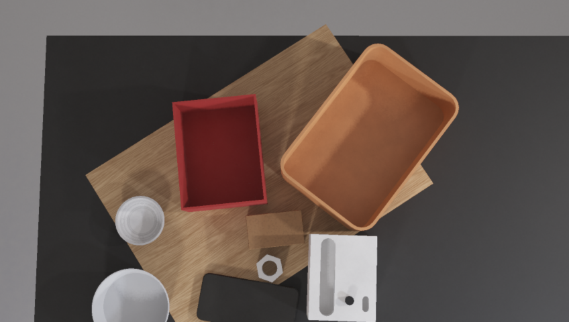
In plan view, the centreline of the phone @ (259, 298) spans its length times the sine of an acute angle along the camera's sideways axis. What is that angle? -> Roughly 80 deg.
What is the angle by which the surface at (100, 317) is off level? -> Roughly 77 deg.
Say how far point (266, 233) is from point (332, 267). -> Roughly 0.116 meters.
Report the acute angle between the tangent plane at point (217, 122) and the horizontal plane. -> Roughly 0 deg.
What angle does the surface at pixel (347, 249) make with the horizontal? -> Roughly 0 deg.
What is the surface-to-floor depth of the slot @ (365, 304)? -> Roughly 0.011 meters.
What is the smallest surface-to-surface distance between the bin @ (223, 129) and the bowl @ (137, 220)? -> Roughly 0.037 meters.
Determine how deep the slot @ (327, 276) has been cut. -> Roughly 0.018 meters.
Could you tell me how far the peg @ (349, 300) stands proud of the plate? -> Roughly 0.007 meters.
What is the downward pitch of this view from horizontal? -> Roughly 83 deg.
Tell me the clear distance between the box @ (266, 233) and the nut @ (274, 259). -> Roughly 0.011 meters.
